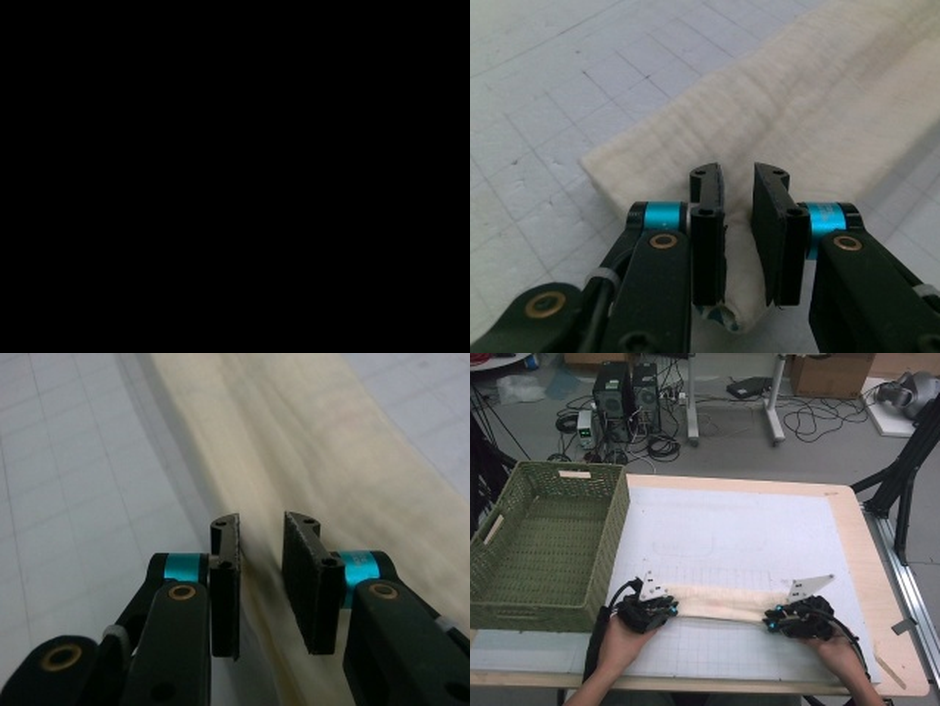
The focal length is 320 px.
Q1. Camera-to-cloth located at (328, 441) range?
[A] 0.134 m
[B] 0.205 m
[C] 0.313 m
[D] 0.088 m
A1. A

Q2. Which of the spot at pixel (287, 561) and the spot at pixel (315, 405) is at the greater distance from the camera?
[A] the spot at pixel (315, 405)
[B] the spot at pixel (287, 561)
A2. A

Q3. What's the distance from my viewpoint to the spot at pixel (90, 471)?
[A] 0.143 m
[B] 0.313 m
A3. A

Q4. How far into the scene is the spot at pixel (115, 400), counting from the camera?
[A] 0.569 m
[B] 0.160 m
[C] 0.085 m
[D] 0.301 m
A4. B

